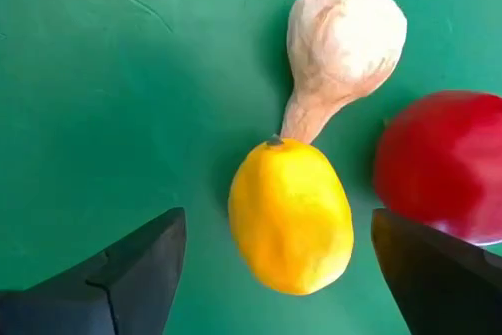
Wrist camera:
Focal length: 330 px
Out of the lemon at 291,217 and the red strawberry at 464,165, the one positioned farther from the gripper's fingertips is the red strawberry.
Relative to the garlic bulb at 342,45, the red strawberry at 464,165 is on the right in the image.
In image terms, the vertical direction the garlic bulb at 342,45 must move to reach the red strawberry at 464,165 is down.
